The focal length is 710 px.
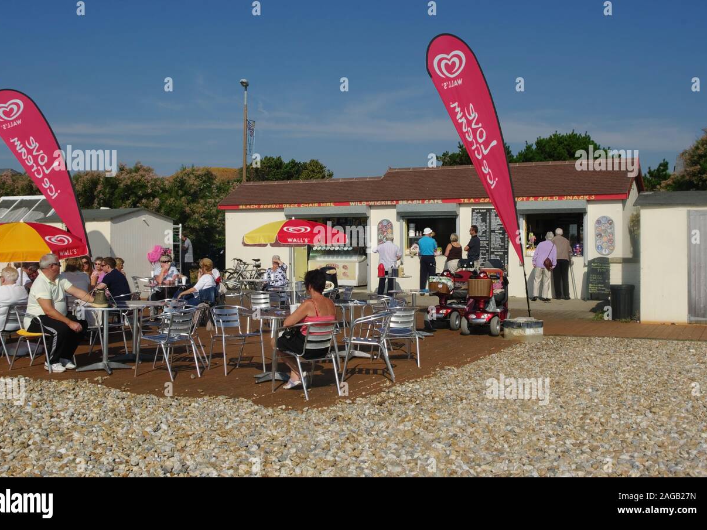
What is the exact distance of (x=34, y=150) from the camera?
41.9ft

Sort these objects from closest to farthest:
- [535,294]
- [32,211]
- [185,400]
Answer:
[185,400] → [535,294] → [32,211]

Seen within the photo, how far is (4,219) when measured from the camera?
20365 mm

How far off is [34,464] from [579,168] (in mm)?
16703

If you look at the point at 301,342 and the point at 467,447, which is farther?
the point at 301,342

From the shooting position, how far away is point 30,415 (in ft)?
20.0

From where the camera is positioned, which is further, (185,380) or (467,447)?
(185,380)

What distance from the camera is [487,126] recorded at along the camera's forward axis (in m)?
9.95

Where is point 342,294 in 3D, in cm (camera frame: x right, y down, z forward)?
(-19, 51, 1229)

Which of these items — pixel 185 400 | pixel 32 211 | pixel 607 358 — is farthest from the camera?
pixel 32 211

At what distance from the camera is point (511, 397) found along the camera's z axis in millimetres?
6749

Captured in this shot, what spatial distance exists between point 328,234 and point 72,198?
4.66 meters

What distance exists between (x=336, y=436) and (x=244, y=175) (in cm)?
2805

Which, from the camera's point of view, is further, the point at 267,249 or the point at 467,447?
the point at 267,249

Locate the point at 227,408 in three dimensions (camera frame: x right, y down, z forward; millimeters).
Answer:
(-1125, 1282, 6327)

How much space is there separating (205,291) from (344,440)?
243 inches

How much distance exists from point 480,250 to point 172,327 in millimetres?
11813

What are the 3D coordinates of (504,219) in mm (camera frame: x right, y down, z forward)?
(2178, -661, 10300)

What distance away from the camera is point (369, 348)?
1011 cm

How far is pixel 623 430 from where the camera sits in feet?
18.4

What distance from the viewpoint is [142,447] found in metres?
5.14

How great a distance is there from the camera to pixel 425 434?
5503mm
